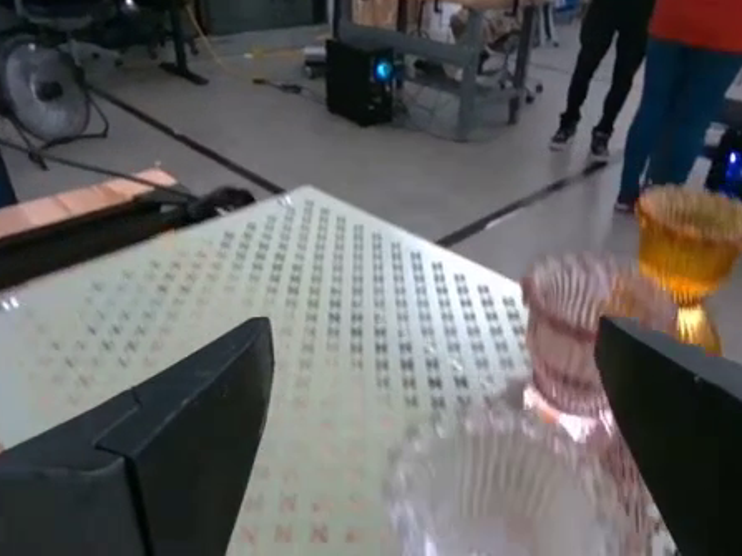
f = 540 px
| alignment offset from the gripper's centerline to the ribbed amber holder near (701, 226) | right 9cm / up 0cm |
